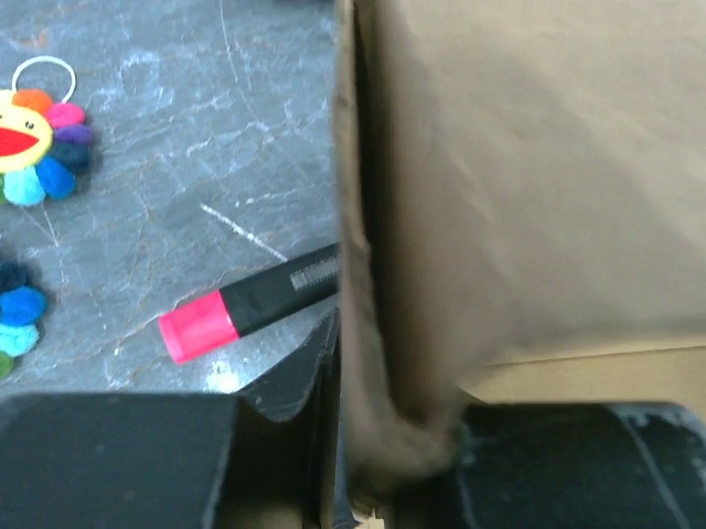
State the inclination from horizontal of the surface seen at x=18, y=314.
17 degrees

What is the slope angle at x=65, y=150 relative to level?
16 degrees

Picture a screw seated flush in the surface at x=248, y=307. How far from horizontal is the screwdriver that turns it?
86 degrees

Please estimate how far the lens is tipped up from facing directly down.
12 degrees

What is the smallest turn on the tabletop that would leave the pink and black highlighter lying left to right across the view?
26 degrees

